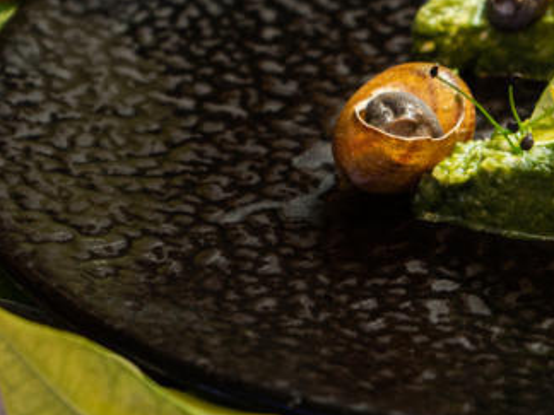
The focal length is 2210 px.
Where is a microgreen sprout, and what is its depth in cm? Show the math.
Location: (486, 111)
Opposite edges: (431, 67), (530, 147)
Size in the image = √((530 − 431)² + (147 − 67)²) = 127 px
Real size ≈ 3.0 cm
Distance from the camera = focal length × real size / size in the image = 2210 × 3.0 / 127 = 52.2 cm
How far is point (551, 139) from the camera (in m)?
0.50
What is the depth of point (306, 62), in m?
0.56
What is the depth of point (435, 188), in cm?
49.7
